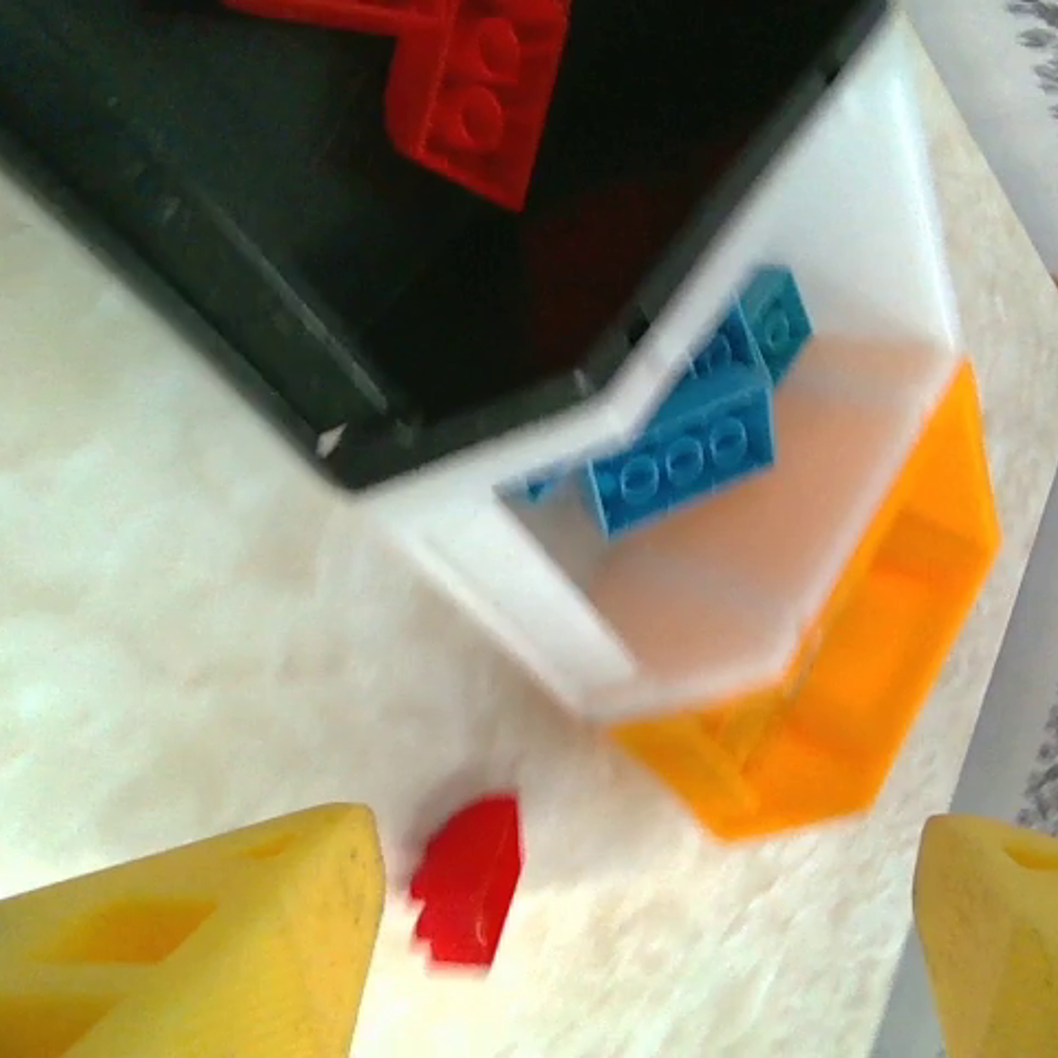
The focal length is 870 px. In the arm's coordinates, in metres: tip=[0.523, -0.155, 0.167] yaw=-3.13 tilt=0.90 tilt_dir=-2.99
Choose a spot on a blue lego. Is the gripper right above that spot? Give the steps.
Blue lego: at (710, 439)
Where the gripper would land: (98, 540)
Gap right in the image: about 0.162 m
Gap up in the image: about -0.001 m
Image right, in the arm's axes = (cos(yaw), sin(yaw)) = (cos(-3.13), sin(-3.13)) = (-1.000, -0.012)
Image up, in the arm's axes = (-sin(yaw), cos(yaw)) = (0.012, -1.000)
Move = gap right * image right + gap up * image up = 0.162 * (-1.000, -0.012) + (-0.001) * (0.012, -1.000) = (-0.162, -0.001) m
Target = tip + move = (0.523, -0.155) + (-0.162, -0.001) = (0.361, -0.156) m
Length of the move = sqrt((-0.162)^2 + (-0.001)^2) = 0.162 m
Lined up (within 0.02 m)? 0.162 >= 0.02, so no
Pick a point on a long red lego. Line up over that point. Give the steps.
Long red lego: at (474, 65)
Where the gripper would land: (98, 540)
Gap right in the image: about 0.086 m
Gap up in the image: about 0.098 m
Image right, in the arm's axes = (cos(yaw), sin(yaw)) = (cos(-3.13), sin(-3.13)) = (-1.000, -0.012)
Image up, in the arm's axes = (-sin(yaw), cos(yaw)) = (0.012, -1.000)
Move = gap right * image right + gap up * image up = 0.086 * (-1.000, -0.012) + 0.098 * (0.012, -1.000) = (-0.085, -0.099) m
Target = tip + move = (0.523, -0.155) + (-0.085, -0.099) = (0.438, -0.254) m
Length of the move = sqrt((-0.085)^2 + (-0.099)^2) = 0.130 m
Lined up before moving (within 0.02 m)? 0.130 >= 0.02, so no
